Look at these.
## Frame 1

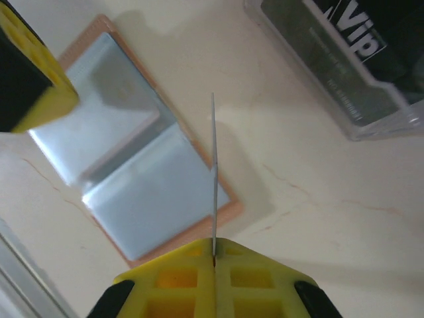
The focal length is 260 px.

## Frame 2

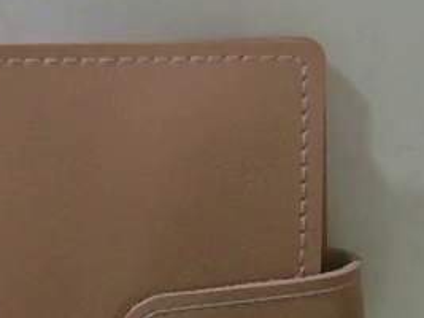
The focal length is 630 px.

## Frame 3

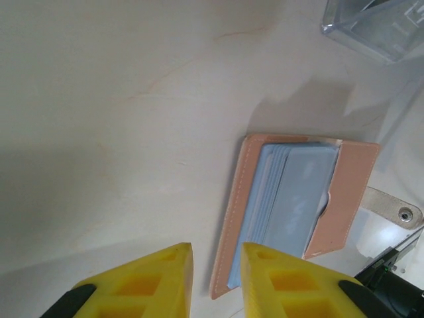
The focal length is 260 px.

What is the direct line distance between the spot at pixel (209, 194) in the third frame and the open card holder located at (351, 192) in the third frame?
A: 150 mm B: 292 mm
A
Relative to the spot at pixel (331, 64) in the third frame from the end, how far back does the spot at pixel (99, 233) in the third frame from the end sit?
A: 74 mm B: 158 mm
A
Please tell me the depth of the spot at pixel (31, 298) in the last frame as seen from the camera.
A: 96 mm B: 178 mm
A
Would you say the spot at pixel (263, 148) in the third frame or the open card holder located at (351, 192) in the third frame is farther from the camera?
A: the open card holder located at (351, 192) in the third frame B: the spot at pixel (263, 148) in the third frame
A
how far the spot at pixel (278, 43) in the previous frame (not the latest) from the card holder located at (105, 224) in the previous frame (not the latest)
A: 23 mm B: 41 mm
B
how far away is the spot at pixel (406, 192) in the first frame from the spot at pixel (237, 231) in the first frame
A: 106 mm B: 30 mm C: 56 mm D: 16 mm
A
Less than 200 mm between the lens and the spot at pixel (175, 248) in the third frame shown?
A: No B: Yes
B
